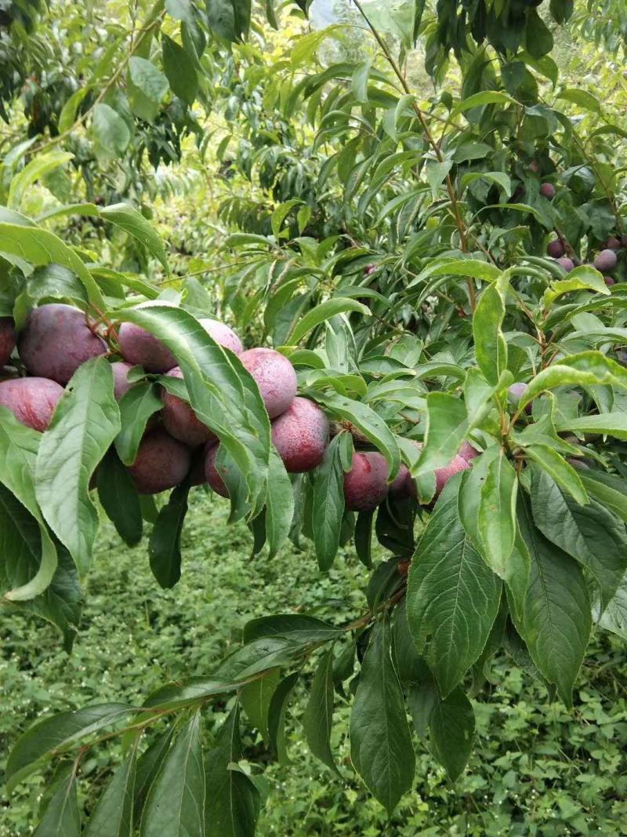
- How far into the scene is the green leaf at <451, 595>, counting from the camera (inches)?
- From where the picture was taken, the green leaf at <451, 595> is about 22.3 inches away.
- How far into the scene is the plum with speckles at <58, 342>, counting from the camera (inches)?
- From where the picture was taken, the plum with speckles at <58, 342> is about 21.4 inches away.
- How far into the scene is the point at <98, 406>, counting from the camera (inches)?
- From where the picture was taken, the point at <98, 406> is about 20.3 inches away.
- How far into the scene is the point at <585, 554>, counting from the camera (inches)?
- From where the picture was taken, the point at <585, 554> is about 22.3 inches away.
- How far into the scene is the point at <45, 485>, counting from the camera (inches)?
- From where the picture was taken, the point at <45, 485> is about 19.3 inches away.
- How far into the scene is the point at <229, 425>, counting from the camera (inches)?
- From where the picture was taken, the point at <229, 425> is about 20.8 inches away.
